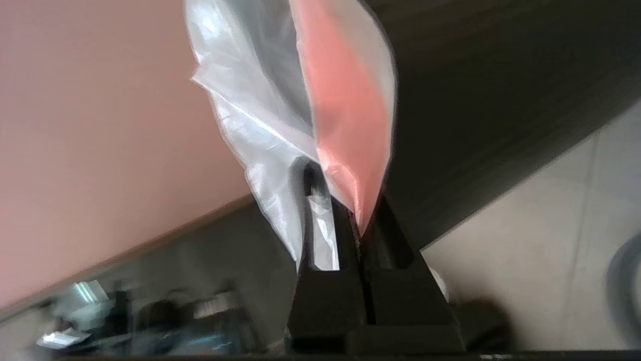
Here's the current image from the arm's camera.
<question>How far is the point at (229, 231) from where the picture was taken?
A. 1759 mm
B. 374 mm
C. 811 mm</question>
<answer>C</answer>
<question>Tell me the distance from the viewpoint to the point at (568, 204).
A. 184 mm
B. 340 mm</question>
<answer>B</answer>
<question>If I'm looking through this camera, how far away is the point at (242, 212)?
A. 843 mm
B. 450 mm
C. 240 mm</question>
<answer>A</answer>
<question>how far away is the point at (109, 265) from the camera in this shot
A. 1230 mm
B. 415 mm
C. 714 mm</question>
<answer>C</answer>
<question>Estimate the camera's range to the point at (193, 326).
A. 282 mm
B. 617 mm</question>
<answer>B</answer>
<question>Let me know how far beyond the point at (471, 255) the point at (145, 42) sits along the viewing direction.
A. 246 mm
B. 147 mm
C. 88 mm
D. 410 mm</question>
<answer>C</answer>
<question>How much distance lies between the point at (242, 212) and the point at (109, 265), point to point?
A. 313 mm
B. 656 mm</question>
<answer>A</answer>
